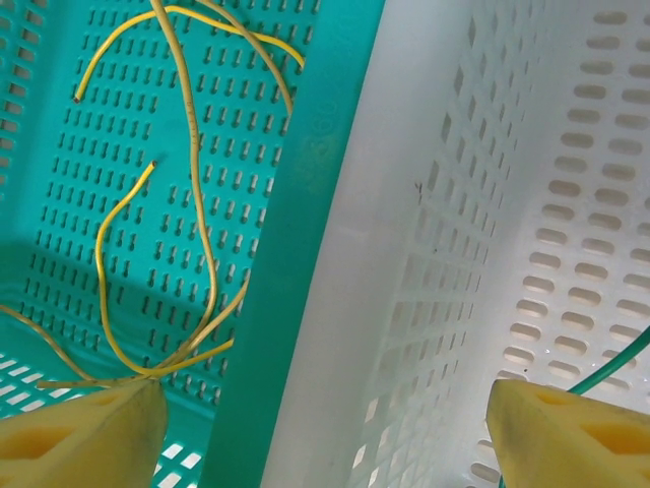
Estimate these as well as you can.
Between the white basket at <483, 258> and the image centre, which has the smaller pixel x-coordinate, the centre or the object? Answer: The centre
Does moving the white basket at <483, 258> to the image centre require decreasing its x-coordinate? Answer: Yes
